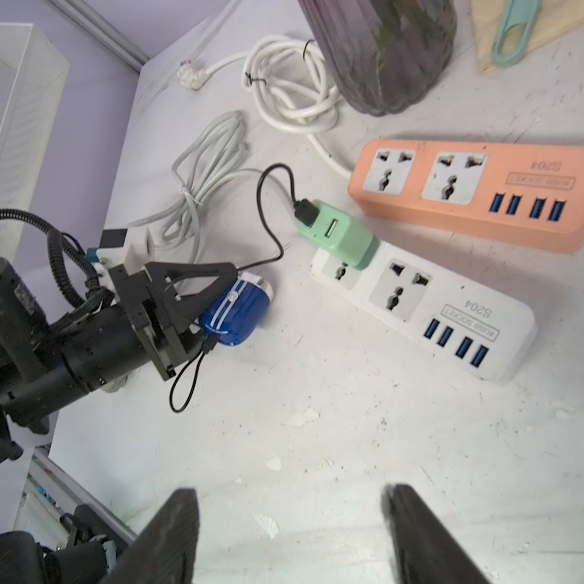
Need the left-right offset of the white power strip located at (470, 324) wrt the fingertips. Right by 110 mm
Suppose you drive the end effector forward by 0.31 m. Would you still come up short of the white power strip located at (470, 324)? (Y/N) N
